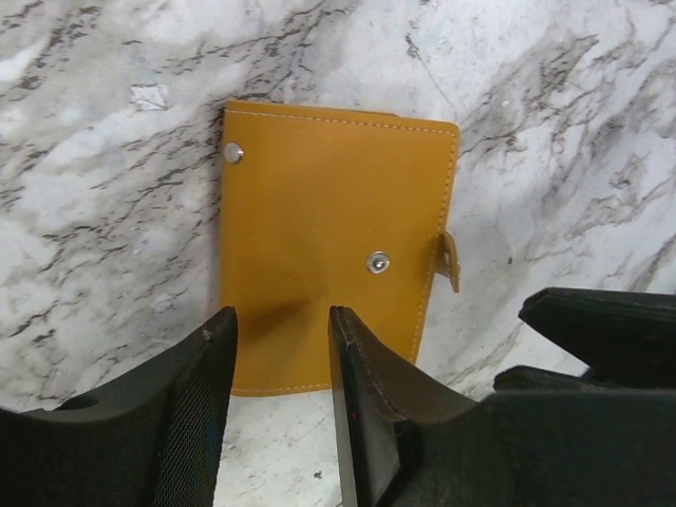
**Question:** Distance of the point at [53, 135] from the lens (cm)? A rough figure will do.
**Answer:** Its depth is about 13 cm.

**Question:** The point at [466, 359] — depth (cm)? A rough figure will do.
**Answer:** Close to 25 cm.

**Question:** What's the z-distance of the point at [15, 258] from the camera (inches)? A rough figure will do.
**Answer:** I'd say 5 in.

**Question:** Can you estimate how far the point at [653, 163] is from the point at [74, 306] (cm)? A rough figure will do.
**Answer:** 32 cm or so.

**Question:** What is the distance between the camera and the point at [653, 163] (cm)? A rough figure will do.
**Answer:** It's about 28 cm away.

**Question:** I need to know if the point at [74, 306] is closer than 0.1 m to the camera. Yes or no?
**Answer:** No

